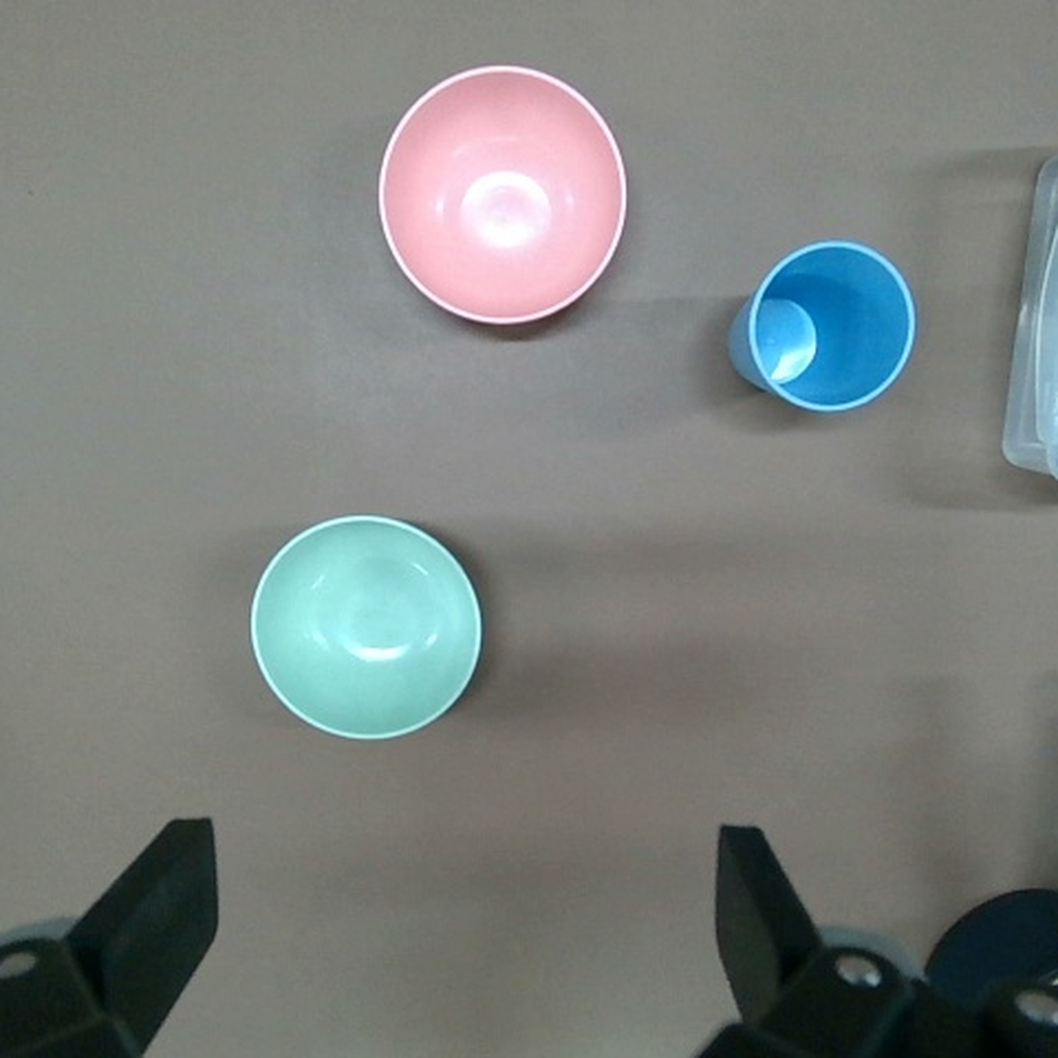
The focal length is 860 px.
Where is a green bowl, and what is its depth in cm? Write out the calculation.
Location: (364, 611)
Edges: (252, 627), (479, 627)
Apparent size = 479 - 252 = 227 px
Physical size ≈ 13.5 cm
Distance from the camera = focal length · physical size / apparent size = 860 · 13.5 / 227 = 51.1 cm
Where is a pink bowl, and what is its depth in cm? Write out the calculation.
Location: (503, 188)
Edges: (502, 67), (502, 322)
Apparent size = 322 - 67 = 255 px
Physical size ≈ 13.6 cm
Distance from the camera = focal length · physical size / apparent size = 860 · 13.6 / 255 = 45.9 cm
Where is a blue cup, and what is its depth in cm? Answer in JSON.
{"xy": [825, 331], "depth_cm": 51.3}
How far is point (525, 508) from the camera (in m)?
0.55
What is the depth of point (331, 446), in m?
0.54
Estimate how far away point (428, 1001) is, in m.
0.60
